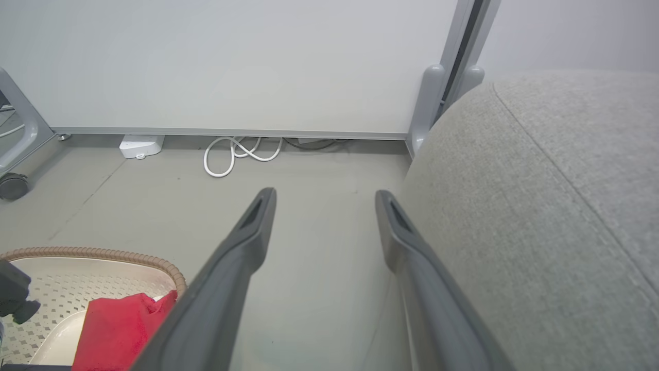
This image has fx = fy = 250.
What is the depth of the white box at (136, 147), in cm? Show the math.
Real size ≈ 10.4 cm
Endpoints: (119, 147), (161, 147)
Size in the image = 161 - 119 = 42 px
Depth = focal length * real size / size in the image = 250 * 10.4 / 42 = 61.9 cm
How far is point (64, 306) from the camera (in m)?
0.353
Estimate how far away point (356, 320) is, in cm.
39.0
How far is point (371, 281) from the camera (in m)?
0.436
